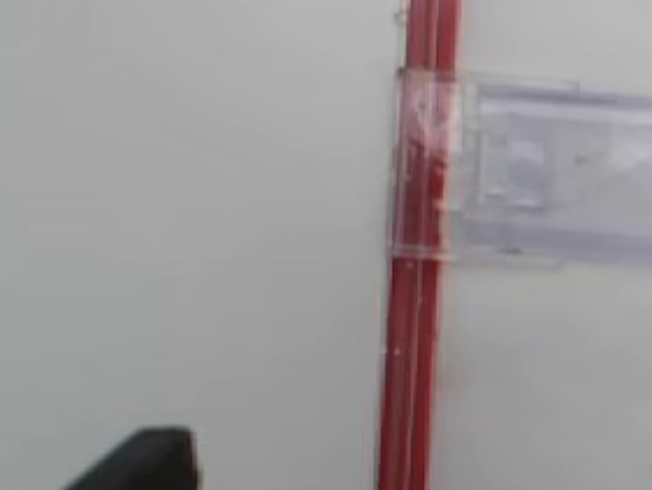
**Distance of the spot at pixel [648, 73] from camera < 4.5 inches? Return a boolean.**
false

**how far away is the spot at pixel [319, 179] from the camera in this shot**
about 9.5 inches

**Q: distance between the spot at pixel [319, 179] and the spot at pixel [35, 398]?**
about 3.2 inches

